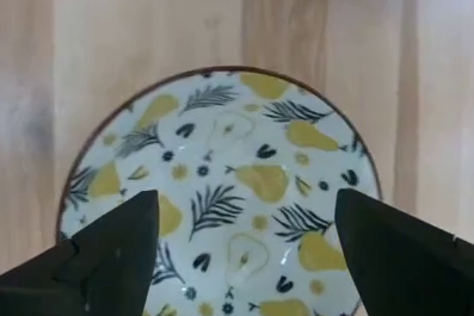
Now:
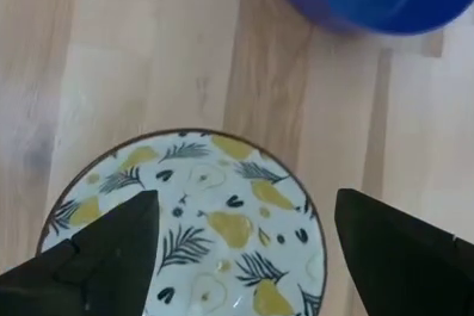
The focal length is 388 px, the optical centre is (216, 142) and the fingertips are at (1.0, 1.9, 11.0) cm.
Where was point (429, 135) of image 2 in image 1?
[465, 60]
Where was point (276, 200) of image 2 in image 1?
[316, 143]
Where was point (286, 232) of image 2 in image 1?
[330, 177]
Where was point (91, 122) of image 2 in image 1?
[93, 77]
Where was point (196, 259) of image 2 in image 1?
[229, 220]
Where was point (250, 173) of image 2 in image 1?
[284, 115]
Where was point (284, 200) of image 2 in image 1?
[327, 141]
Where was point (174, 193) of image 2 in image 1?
[198, 150]
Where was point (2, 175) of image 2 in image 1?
[1, 153]
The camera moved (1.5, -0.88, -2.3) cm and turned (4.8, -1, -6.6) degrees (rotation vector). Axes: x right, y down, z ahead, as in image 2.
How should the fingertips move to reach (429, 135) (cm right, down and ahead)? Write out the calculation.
In image 1: (465, 60)
Lens distortion: small
With the camera's turn undone = (465, 60) rotated by (-4.8, 1, 6.6) degrees = (478, 122)
Shift in x = 478 - 429 = 49 px
Pixels from centre = 478 - 216 = 262 px
Depth = (focal length × move right - pixels from centre × move ahead) / shift = (388 × 1.5 - 262 × (-2.3)) / 49 = (582 - (-602.6)) / 49 = 1184.6 / 49 = 24.2 cm
Right of the camera = (x - centre x) × depth / focal length = (429 - 216) × 24.2 / 388 = 13.3 cm
Down from the camera = (y - centre y) × depth / focal length = (135 - 142) × 24.2 / 388 = -0.4 cm
From the fingertips = (right, down, depth) - fingertips = (13.3, -0.4, 24.2) - (1.0, 1.9, 11.0) = (12.3, -2.3, 13.2) cm
Between the fingers? no
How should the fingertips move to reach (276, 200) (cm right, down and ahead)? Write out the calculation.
In image 1: (316, 143)
Lens distortion: small
With the camera's turn undone = (316, 143) rotated by (-4.8, 1, 6.6) degrees = (321, 188)
Shift in x = 321 - 276 = 45 px
Pixels from centre = 321 - 216 = 105 px
Depth = (focal length × move right - pixels from centre × move ahead) / shift = (388 × 1.5 - 105 × (-2.3)) / 45 = (582 - (-241.5)) / 45 = 823.5 / 45 = 18.3 cm
Right of the camera = (x - centre x) × depth / focal length = (276 - 216) × 18.3 / 388 = 2.8 cm
Down from the camera = (y - centre y) × depth / focal length = (200 - 142) × 18.3 / 388 = 2.7 cm
From the fingertips = (right, down, depth) - fingertips = (2.8, 2.7, 18.3) - (1.0, 1.9, 11.0) = (1.8, 0.8, 7.3) cm
Between the fingers? no
